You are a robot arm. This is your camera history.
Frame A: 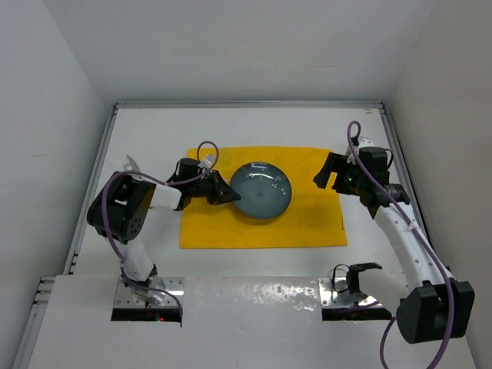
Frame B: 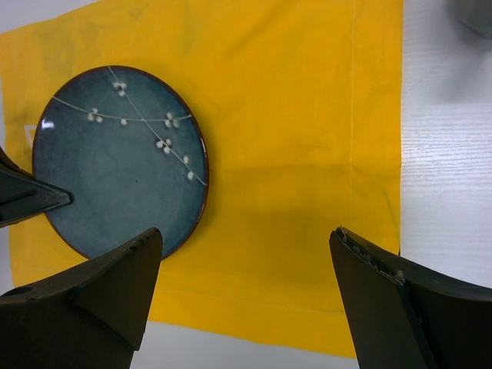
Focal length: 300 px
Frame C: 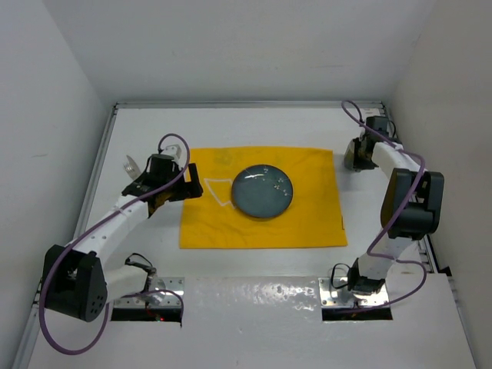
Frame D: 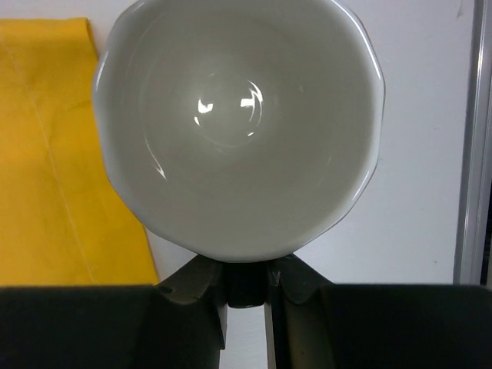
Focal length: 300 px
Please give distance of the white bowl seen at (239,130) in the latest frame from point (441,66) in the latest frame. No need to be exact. 6 inches.
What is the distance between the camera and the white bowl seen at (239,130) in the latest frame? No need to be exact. 4 inches.
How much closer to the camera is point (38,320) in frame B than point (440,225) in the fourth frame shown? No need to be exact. 7 inches.
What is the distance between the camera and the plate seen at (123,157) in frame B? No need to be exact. 13 inches.
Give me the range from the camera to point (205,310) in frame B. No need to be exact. 12 inches.
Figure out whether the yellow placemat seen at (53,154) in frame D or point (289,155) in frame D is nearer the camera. Point (289,155) in frame D.
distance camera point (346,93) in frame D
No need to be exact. 4 inches.
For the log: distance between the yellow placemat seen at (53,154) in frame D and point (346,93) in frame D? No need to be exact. 7 inches.
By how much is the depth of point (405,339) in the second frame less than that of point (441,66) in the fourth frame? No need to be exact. 5 inches.
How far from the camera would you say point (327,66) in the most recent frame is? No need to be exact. 4 inches.
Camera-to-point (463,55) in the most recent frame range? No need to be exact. 8 inches.
